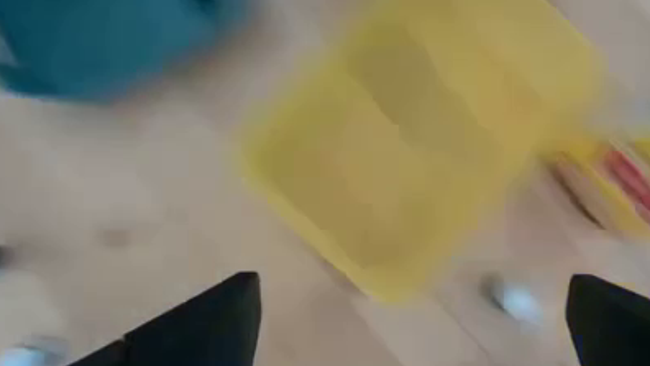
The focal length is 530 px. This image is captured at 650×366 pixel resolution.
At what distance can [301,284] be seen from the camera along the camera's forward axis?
0.34 metres

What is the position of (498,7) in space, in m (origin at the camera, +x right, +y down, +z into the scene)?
(0.098, -0.099, 0.296)

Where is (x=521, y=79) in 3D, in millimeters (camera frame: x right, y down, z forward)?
(133, -70, 353)

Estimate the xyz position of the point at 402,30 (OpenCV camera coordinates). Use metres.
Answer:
(0.052, -0.100, 0.352)

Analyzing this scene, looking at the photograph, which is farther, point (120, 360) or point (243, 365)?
point (243, 365)

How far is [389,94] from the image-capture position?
0.35 m

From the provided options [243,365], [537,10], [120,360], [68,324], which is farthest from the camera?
[68,324]

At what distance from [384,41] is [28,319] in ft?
0.92

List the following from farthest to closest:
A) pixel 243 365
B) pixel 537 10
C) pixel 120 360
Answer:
pixel 537 10 → pixel 243 365 → pixel 120 360

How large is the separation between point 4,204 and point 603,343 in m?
0.35

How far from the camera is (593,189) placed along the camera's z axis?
31.1 cm

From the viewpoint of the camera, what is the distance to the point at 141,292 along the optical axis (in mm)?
338

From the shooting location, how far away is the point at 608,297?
0.09m

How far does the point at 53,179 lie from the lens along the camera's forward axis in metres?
0.34

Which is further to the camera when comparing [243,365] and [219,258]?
[219,258]

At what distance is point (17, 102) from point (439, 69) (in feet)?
0.87

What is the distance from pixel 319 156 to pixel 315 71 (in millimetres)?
55

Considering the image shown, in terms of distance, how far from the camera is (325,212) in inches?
13.53

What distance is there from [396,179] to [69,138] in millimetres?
204

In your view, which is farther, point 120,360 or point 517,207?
point 517,207

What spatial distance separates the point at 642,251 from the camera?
349 mm

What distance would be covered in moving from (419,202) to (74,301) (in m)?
0.22

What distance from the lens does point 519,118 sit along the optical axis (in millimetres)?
351
